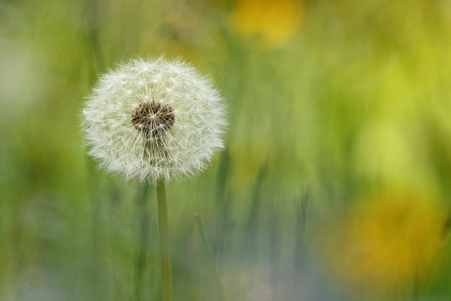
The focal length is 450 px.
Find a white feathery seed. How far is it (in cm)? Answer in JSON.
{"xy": [153, 121], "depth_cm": 13.5}
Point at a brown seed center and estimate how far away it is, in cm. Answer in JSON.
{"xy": [153, 118], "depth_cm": 13.5}
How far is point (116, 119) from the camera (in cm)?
14.5
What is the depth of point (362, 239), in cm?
17.5
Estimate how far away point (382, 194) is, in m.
0.20
